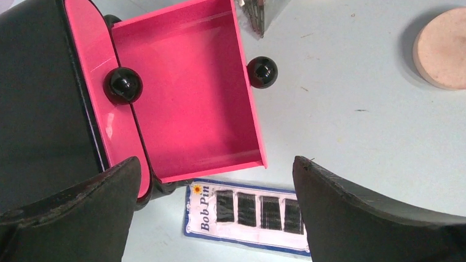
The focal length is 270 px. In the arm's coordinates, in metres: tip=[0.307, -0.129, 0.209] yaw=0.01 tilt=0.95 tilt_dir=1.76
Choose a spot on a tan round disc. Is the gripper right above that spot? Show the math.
Tan round disc: pixel (446, 41)
Going straight down, the gripper lands at: (245, 154)
Gap right in the image ≈ 0.211 m
Gap up in the image ≈ 0.120 m
Image right, in the arm's axes = (cos(yaw), sin(yaw)) = (cos(0.01), sin(0.01)) = (1.000, 0.010)
Image up, in the arm's axes = (-sin(yaw), cos(yaw)) = (-0.010, 1.000)
Move = gap right × image right + gap up × image up = 0.211 × (1.000, 0.010) + 0.120 × (-0.010, 1.000) = (0.210, 0.122) m
Goal = tip + move = (0.307, -0.129) + (0.210, 0.122) = (0.517, -0.007) m
Distance to move = √(0.210² + 0.122²) = 0.243 m
Lined up (within 0.02 m)? 0.243 ≥ 0.02, so no
